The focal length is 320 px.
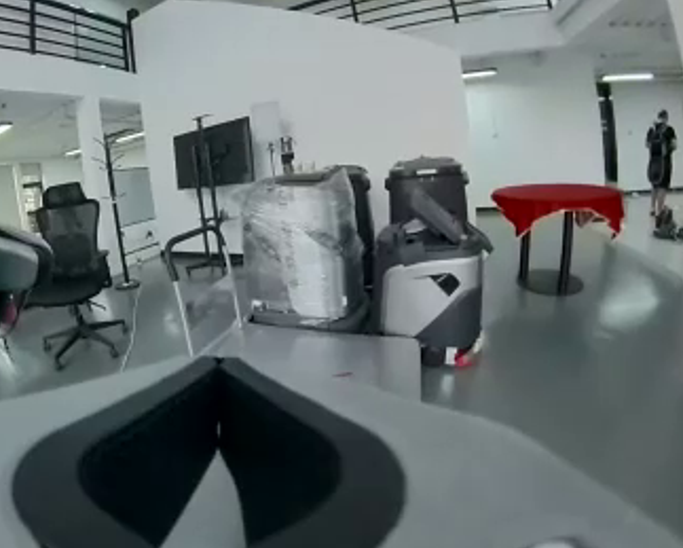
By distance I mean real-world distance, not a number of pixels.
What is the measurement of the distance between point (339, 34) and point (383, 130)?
3.421 ft

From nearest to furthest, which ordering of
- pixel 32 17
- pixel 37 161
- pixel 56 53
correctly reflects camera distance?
pixel 32 17 → pixel 56 53 → pixel 37 161

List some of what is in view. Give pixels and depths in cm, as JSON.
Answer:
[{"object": "cart", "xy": [337, 356], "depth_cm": 163.2}]

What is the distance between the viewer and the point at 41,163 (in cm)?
531.6

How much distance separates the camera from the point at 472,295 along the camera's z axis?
1.643 metres

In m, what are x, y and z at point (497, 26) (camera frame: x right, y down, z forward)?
(2.261, -2.924, 3.445)

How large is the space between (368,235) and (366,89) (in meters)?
1.407

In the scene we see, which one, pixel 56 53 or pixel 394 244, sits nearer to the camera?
pixel 394 244

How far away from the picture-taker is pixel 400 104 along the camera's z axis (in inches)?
109.36

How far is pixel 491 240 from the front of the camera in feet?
13.256

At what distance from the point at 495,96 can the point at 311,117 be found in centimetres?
364.8

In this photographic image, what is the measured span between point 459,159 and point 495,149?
288.2 cm

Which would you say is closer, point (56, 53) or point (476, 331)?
point (476, 331)

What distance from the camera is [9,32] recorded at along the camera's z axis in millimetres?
1434

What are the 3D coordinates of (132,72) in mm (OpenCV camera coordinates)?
(-2729, -2756, 3137)

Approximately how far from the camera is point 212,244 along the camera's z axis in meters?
3.600

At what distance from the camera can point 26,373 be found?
1.375 meters

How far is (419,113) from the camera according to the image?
2776 mm
